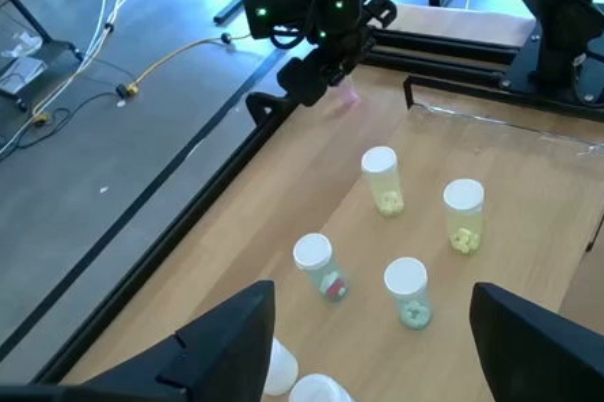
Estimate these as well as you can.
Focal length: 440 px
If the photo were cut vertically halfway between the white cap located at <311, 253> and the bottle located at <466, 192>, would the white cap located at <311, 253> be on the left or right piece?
left
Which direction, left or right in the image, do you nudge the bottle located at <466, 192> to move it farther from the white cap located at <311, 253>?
right
